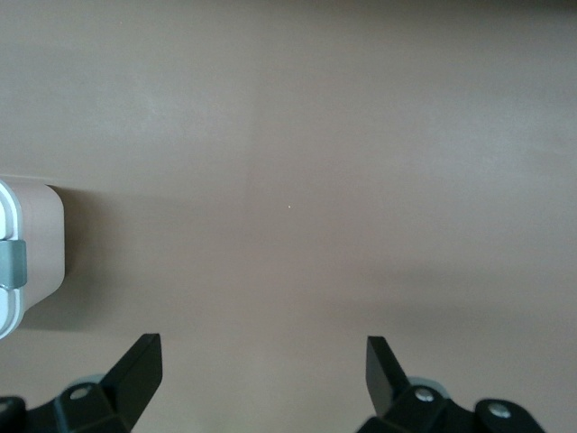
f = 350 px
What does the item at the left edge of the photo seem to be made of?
It looks like plastic.

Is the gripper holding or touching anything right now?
No, its two fingers are apart with nothing visible between them.

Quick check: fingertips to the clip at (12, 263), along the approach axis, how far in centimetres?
27.2 centimeters

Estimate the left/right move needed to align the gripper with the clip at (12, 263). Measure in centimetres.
33.7 centimeters left

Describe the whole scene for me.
A mostly empty, plain greyish-beige surface fills the view. Part of a pale, rounded container with a grey-blue latch shows at the left edge, casting a shadow beside it. Two black gripper fingers with visible screws reach in from the bottom.

